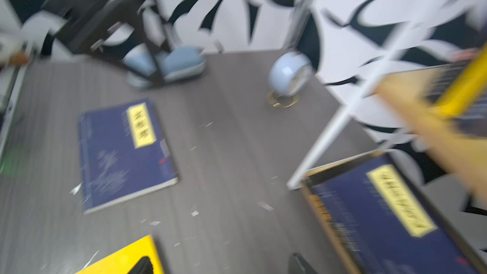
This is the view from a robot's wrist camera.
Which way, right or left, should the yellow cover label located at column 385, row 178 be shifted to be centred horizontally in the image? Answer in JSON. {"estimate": "left"}
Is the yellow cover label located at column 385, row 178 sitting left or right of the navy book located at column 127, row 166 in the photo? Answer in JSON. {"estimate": "right"}
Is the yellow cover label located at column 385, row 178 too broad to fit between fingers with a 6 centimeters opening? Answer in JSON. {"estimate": false}
